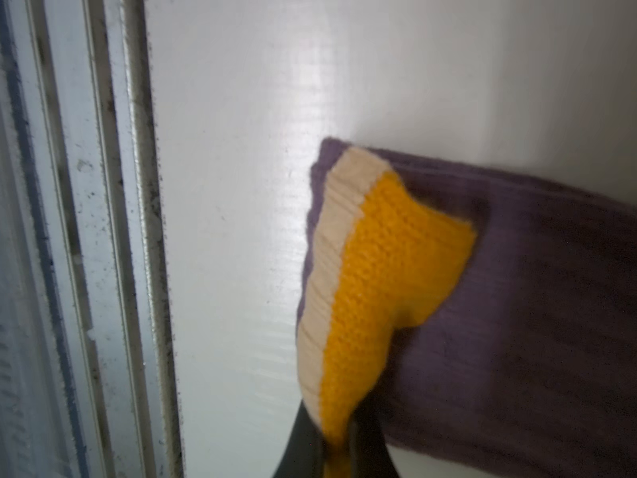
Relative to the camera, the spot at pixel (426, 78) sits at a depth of 75 mm.
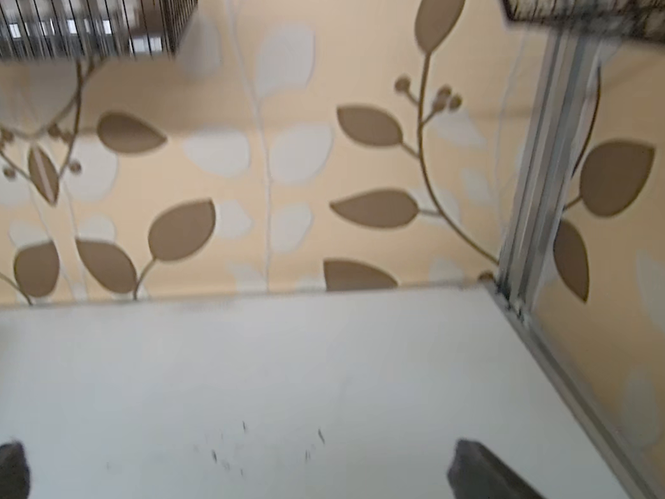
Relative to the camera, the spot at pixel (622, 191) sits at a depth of 475 mm.
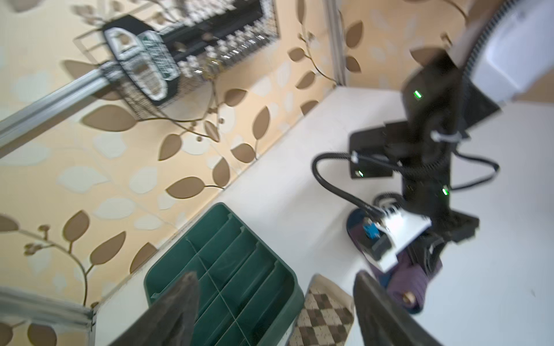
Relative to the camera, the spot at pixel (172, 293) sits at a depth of 77 mm.
